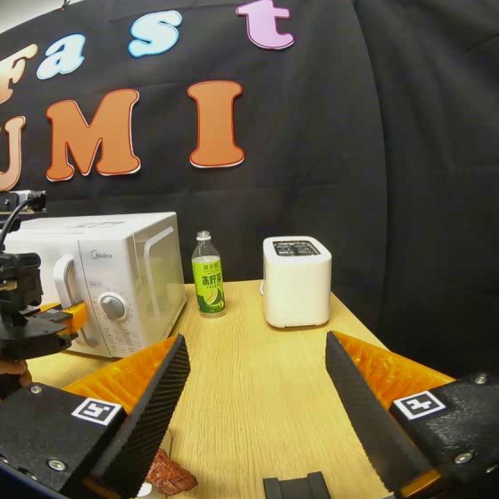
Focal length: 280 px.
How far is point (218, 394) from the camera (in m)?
0.311
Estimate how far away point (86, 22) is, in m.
0.729
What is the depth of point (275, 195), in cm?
83.5
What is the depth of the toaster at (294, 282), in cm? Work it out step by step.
True size ≈ 12.0 cm
Endpoints: (262, 282), (330, 282)
Apparent size = 330 - 262 = 68 px
Distance = focal length * true size / apparent size = 280 * 12.0 / 68 = 49.4 cm
